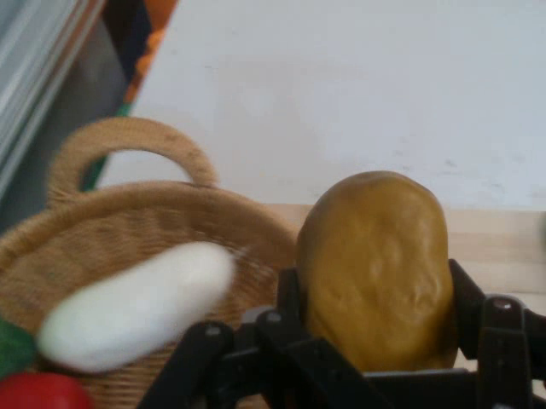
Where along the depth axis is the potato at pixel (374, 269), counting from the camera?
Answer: approximately 6.1 in
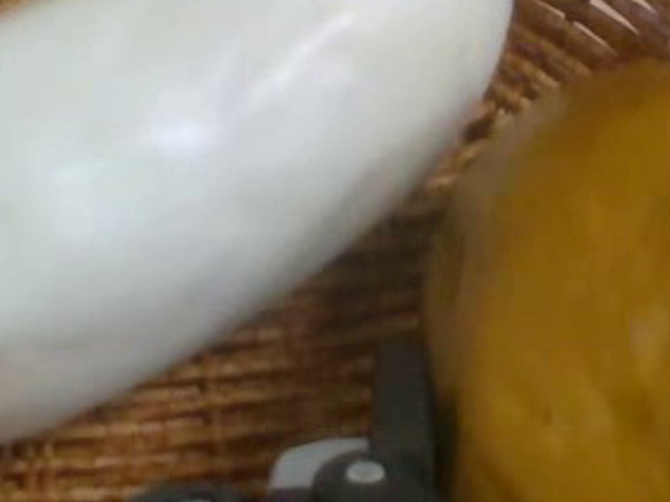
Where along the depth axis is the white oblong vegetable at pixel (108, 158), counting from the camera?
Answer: approximately 7.4 in
